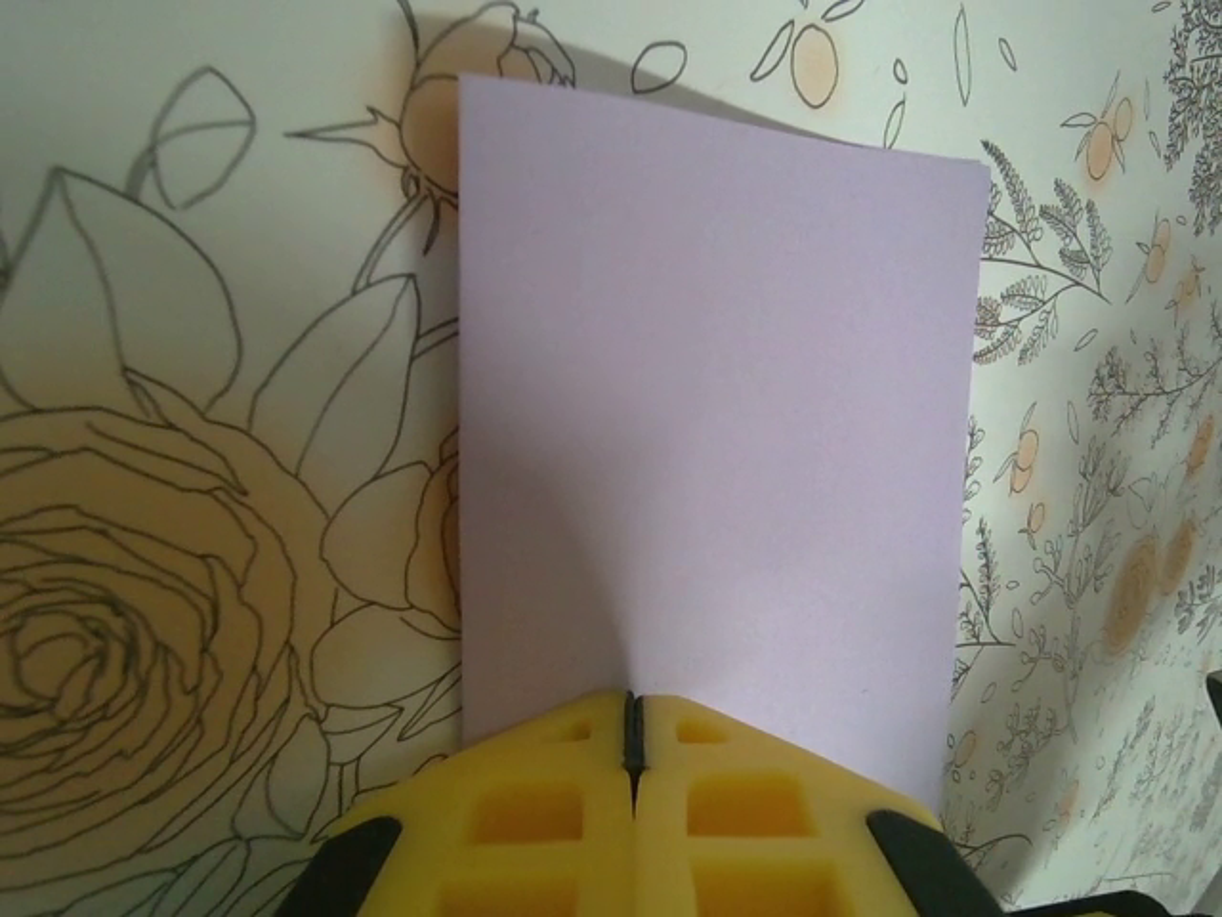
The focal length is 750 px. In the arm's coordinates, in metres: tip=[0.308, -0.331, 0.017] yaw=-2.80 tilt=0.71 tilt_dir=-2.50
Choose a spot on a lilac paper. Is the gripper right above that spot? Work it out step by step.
Lilac paper: at (718, 310)
Spot straight below the gripper: (621, 724)
Offset right in the image ≈ 0.012 m
Offset up in the image ≈ 0.052 m
Image right, in the arm's axes = (cos(yaw), sin(yaw)) = (cos(-2.80), sin(-2.80)) = (-0.942, -0.335)
Image up, in the arm's axes = (-sin(yaw), cos(yaw)) = (0.335, -0.942)
Move = offset right × image right + offset up × image up = 0.012 × (-0.942, -0.335) + 0.052 × (0.335, -0.942) = (0.006, -0.053) m
New position = tip + move = (0.308, -0.331) + (0.006, -0.053) = (0.314, -0.384) m
Length of the move = √(0.006² + (-0.053)²) = 0.053 m
Lined up (within 0.02 m)? 0.053 ≥ 0.02, so no
